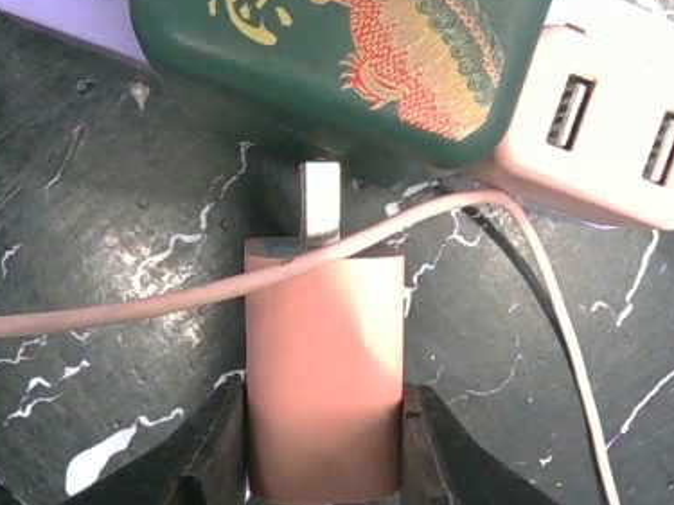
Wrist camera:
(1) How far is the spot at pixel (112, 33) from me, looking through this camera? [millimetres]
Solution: 165 mm.
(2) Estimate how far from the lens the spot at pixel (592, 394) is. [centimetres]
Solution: 21.6 cm.
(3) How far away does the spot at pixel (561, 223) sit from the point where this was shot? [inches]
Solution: 8.2 in.
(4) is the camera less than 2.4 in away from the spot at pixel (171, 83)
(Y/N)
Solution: N.
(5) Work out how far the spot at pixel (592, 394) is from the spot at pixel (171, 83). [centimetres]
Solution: 15.2 cm.
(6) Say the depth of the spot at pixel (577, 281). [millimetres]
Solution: 211 mm.
